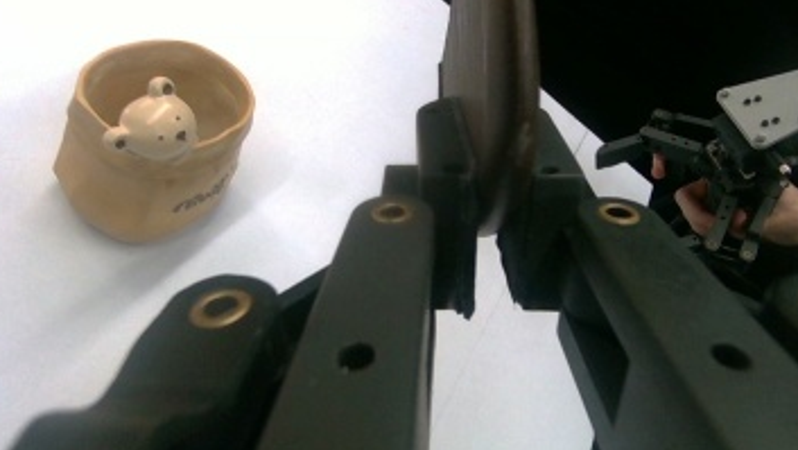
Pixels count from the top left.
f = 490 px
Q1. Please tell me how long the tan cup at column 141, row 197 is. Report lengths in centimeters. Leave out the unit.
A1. 10

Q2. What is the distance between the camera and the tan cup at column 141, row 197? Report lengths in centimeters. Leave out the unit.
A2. 23

